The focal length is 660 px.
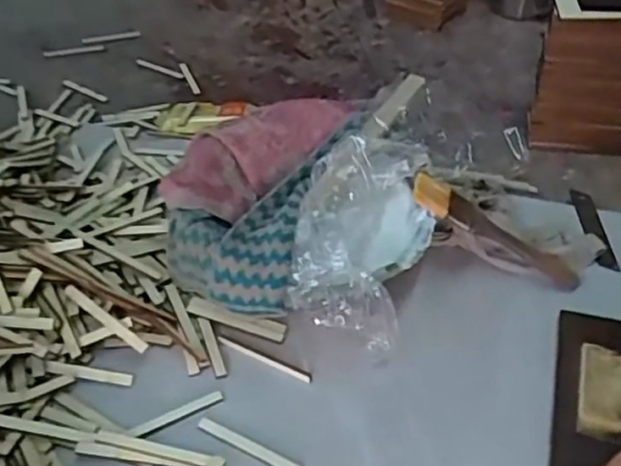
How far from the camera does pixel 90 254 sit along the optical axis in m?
0.510

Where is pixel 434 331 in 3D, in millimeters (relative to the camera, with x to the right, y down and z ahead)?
(94, 75, 500)

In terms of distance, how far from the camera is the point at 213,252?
1.478 ft

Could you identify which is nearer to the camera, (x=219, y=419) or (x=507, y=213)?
(x=219, y=419)

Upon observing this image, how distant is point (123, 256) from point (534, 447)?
336 millimetres

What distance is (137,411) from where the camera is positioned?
0.459 m

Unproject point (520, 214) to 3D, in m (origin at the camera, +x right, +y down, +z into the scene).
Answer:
(0.183, -0.016, 0.573)

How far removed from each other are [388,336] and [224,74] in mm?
429

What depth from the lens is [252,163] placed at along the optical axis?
528 millimetres

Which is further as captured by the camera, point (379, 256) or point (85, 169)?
point (85, 169)

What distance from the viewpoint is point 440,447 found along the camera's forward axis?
0.433 metres

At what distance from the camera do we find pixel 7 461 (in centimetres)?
41.6

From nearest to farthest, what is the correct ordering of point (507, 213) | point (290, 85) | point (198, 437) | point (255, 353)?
point (198, 437) → point (255, 353) → point (507, 213) → point (290, 85)

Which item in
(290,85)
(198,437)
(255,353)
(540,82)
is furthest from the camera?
(290,85)

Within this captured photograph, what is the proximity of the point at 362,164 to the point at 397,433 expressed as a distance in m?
0.204

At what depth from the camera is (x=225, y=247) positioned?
44.7 cm

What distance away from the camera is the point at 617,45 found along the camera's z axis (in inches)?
23.11

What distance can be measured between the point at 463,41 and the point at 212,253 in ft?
1.847

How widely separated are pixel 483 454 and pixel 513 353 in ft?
0.291

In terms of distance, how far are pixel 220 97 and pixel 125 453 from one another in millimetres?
458

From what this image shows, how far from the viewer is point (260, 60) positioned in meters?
0.847

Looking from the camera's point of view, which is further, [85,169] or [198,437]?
[85,169]

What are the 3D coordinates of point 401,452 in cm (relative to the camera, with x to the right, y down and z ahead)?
(6.0, 14.3, 42.9)
